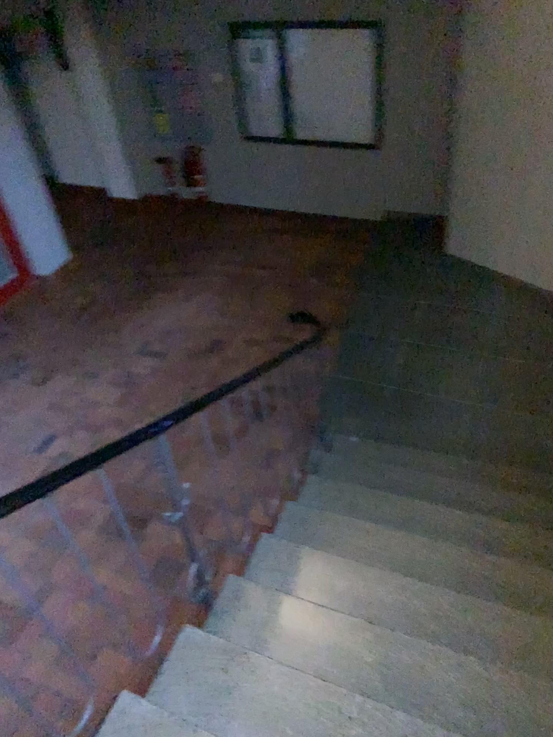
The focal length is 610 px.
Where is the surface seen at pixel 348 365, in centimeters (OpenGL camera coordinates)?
(57, -4, -479)

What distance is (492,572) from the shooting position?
2.56 m

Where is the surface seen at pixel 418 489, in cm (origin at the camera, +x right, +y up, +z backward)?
(77, -70, -331)

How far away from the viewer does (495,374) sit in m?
4.58

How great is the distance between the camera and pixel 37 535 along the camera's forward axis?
409 cm

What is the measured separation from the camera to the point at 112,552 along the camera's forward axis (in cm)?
391

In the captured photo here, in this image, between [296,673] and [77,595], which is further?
[77,595]

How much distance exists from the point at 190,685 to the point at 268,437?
278 centimetres

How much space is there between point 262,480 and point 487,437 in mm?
1518

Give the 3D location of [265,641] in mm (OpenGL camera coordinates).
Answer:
(-34, -926, -2016)

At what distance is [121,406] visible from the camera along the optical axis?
16.3 feet

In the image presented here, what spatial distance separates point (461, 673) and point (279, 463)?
7.93 feet

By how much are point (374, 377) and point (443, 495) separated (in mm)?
1530

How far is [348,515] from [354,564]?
16.7 inches

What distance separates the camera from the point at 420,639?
2129mm

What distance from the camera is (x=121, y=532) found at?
4035 mm

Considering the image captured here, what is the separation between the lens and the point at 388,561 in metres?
2.58

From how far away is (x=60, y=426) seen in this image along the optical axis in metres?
4.83

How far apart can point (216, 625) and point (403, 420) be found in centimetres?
244
